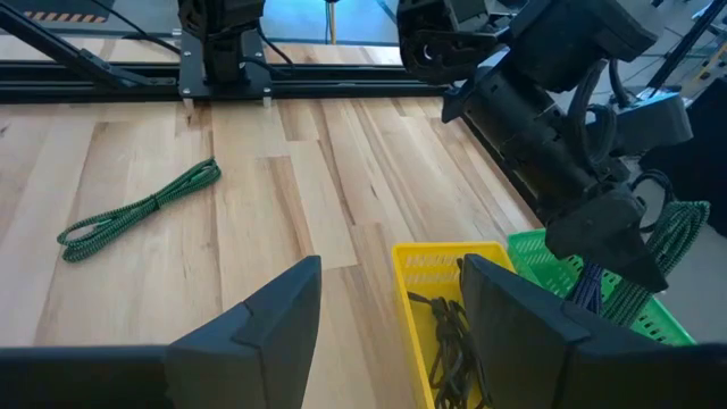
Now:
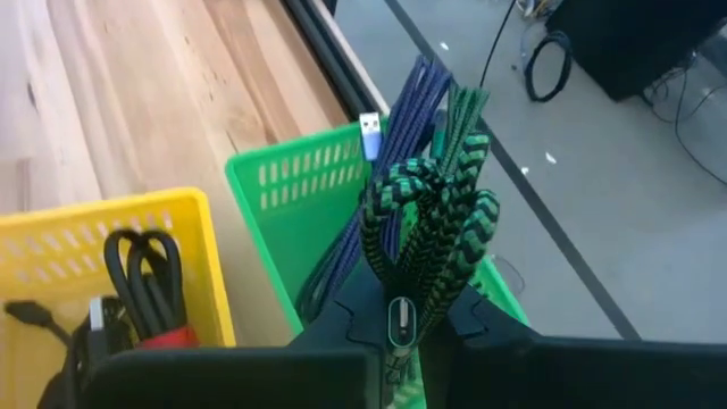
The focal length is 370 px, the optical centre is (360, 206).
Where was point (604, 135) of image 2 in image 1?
[722, 272]
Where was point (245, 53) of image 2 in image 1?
[472, 177]
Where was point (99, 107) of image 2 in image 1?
[404, 200]
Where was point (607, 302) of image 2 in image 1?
out of view
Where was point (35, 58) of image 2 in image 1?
[371, 172]
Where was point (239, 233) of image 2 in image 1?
hidden
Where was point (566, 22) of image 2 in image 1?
[661, 161]
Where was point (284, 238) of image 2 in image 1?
hidden
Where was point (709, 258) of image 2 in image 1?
out of view
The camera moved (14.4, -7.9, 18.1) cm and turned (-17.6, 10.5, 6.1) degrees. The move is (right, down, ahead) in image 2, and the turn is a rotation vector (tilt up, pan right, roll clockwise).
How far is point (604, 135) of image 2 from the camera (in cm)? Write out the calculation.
In image 1: (722, 272)
Lens distortion: small
Without the rotation = (722, 272) rotated by (17.6, -10.5, -6.1) degrees = (609, 126)
Shift in y = 126 − 135 = -9 px, too small to triangulate
Estimated depth ≈ 174.0 cm
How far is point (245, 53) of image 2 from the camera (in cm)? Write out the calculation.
In image 1: (472, 177)
Lens distortion: small
Without the rotation = (472, 177) rotated by (17.6, -10.5, -6.1) degrees = (396, 50)
Shift in x = 396 − 245 = 151 px
Pixels from centre = 396 − 360 = 36 px
Depth = (focal length × move right − pixels from centre × move ahead) ÷ shift = (370 × 14.4 − 36 × 18.1) ÷ 151 = (5328 − 651.6) ÷ 151 = 4676.4 ÷ 151 = 31.0 cm
